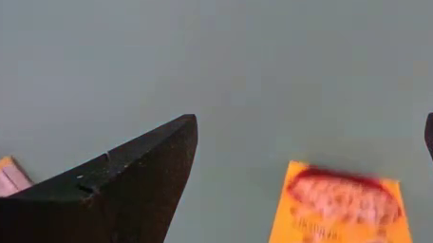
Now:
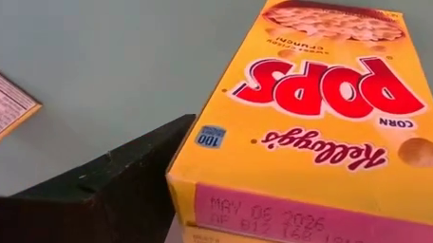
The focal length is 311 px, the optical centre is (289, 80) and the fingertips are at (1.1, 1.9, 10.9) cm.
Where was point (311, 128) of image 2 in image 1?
out of view
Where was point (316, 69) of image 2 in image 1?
out of view
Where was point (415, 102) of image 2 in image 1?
out of view
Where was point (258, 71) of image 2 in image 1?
out of view
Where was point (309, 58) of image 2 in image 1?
out of view
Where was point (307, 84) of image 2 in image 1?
out of view
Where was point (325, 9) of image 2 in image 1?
[336, 179]
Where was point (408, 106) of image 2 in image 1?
out of view
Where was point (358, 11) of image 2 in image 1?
[363, 180]
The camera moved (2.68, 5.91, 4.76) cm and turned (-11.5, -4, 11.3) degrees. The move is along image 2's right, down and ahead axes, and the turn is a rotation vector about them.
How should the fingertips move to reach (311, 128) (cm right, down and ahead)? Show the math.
Match in image 1: out of view, so can't triangulate
Depth ~ 8.4 cm
Right of the camera = (x - centre x) * depth / focal length = (311 - 289) * 8.4 / 311 = 0.6 cm
Down from the camera = (y - centre y) * depth / focal length = (128 - 80) * 8.4 / 311 = 1.3 cm
From the fingertips = (right, down, depth) - fingertips = (0.6, 1.3, 8.4) - (1.1, 1.9, 10.9) = (-0.5, -0.6, -2.5) cm
Would closing now pinch that exact spot? maybe
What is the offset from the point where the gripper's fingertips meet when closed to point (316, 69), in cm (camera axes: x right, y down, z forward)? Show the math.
Match in image 1: out of view, so can't triangulate
Depth ~ 10.9 cm
Right of the camera = (x - centre x) * depth / focal length = (316 - 289) * 10.9 / 311 = 0.9 cm
Down from the camera = (y - centre y) * depth / focal length = (69 - 80) * 10.9 / 311 = -0.4 cm
From the fingertips = (right, down, depth) - fingertips = (0.9, -0.4, 10.9) - (1.1, 1.9, 10.9) = (-0.2, -2.3, 0.0) cm
Would closing now pinch that exact spot? no
